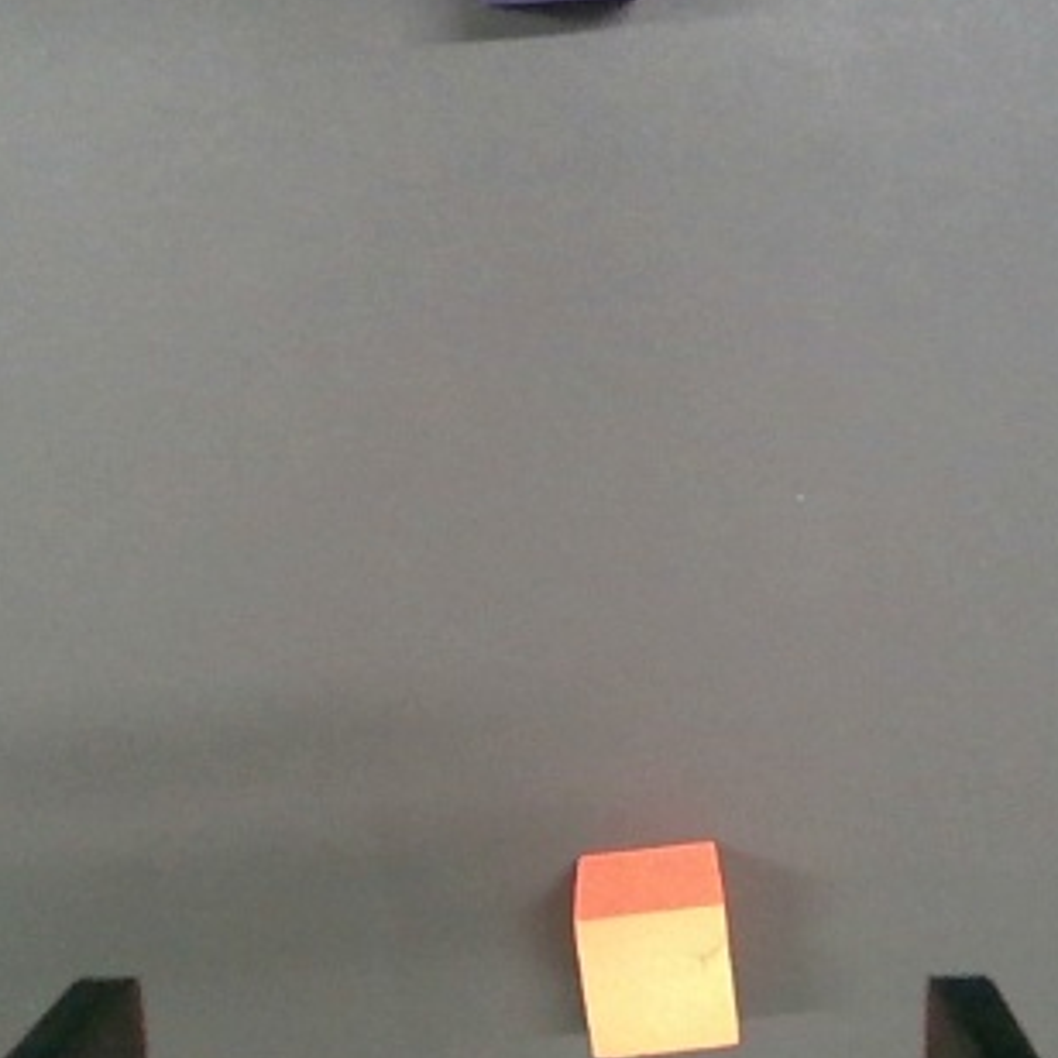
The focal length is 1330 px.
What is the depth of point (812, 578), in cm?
56.1
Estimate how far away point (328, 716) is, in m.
0.58
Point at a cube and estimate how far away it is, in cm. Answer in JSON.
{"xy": [650, 936], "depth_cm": 53.4}
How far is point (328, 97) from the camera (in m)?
0.52
